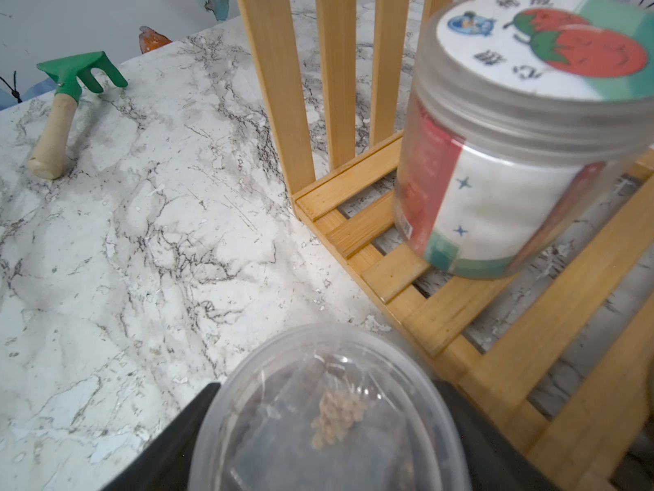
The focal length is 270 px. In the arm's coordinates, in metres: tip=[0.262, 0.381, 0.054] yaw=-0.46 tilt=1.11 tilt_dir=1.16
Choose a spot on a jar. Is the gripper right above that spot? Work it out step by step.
Jar: at (552, 86)
Where the gripper would land: (330, 418)
Error right in the picture ≈ 0.068 m
Error up in the picture ≈ 0.061 m
Picture right, in the arm's axes = (cos(yaw), sin(yaw)) = (cos(-0.46), sin(-0.46)) = (0.896, -0.444)
Picture up, in the arm's axes = (-sin(yaw), cos(yaw)) = (0.444, 0.896)
Move = error right × picture right + error up × picture up = 0.068 × (0.896, -0.444) + 0.061 × (0.444, 0.896) = (0.088, 0.024) m
New position = tip + move = (0.262, 0.381) + (0.088, 0.024) = (0.350, 0.405) m
Length of the move = √(0.088² + 0.024²) = 0.091 m
Lined up (within 0.02 m)? 0.091 ≥ 0.02, so no
